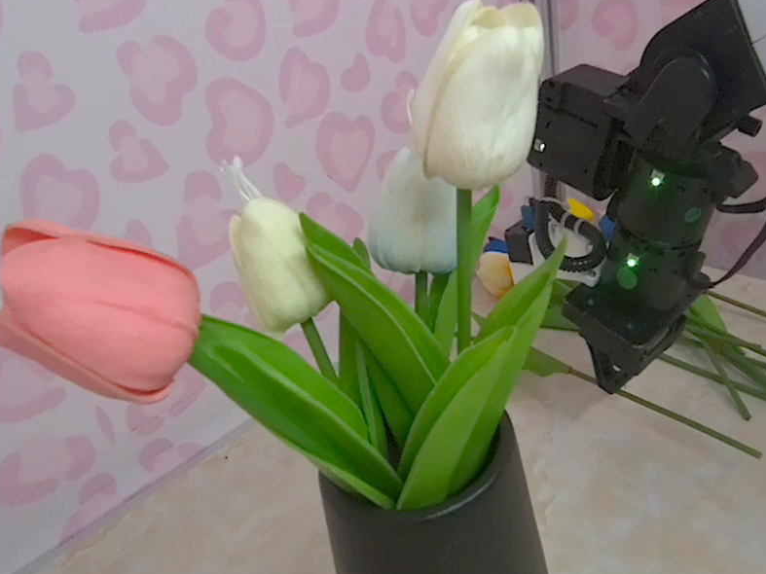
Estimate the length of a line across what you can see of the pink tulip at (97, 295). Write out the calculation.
Actual size ≈ 3.0 cm
Edges: (72, 377), (115, 238)
Size in pixels = sqrt((115 - 72)^2 + (377 - 238)^2) = 145 px
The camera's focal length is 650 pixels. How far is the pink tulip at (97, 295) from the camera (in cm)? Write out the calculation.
Depth = focal length * actual size / size in pixels = 650 * 3.0 / 145 = 13.4 cm
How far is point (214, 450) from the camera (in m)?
0.605
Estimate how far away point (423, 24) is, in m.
0.688
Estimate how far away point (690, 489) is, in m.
0.465
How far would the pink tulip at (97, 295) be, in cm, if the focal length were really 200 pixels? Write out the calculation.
Depth = focal length * actual size / size in pixels = 200 * 3.0 / 145 = 4.1 cm
